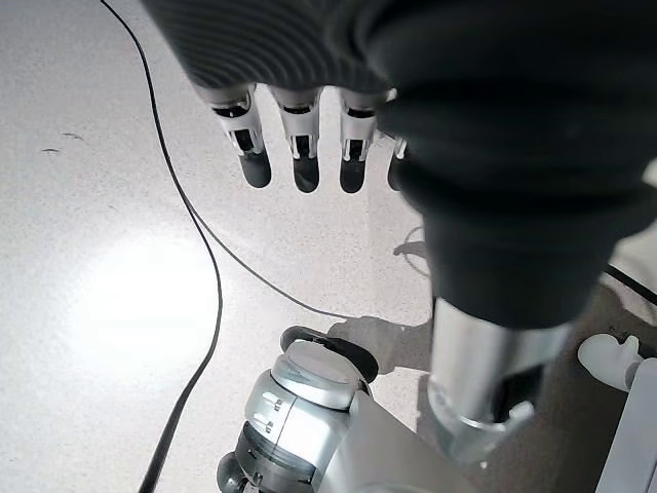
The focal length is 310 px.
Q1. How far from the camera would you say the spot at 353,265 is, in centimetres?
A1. about 63.8 cm

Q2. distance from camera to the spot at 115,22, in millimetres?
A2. about 660 mm

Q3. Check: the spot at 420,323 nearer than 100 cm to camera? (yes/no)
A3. yes

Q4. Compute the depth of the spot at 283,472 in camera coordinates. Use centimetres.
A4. about 23.9 cm

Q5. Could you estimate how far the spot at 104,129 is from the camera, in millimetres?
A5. about 632 mm

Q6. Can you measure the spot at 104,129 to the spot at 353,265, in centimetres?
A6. about 56.8 cm

